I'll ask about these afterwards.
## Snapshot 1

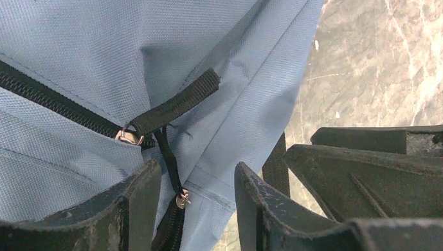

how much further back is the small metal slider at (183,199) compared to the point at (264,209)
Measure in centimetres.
8.2 cm
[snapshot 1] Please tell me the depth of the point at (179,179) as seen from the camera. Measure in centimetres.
16.5 cm
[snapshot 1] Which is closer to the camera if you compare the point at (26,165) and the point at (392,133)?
the point at (26,165)
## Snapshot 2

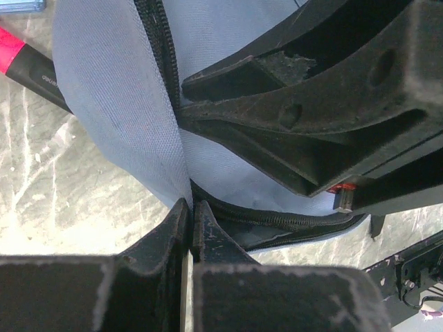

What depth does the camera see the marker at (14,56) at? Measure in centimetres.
20.0 cm
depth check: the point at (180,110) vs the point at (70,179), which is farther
the point at (70,179)
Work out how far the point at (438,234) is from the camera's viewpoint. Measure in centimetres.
48.4 cm
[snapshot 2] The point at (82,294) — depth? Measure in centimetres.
3.1 cm
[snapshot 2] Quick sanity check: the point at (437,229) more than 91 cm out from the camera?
no
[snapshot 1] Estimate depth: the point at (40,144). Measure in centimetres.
11.8 cm
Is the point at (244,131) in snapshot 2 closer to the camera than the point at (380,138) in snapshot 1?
yes
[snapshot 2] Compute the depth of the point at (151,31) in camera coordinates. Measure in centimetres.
11.9 cm
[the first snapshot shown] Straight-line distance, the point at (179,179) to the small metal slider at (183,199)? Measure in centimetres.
1.2 cm
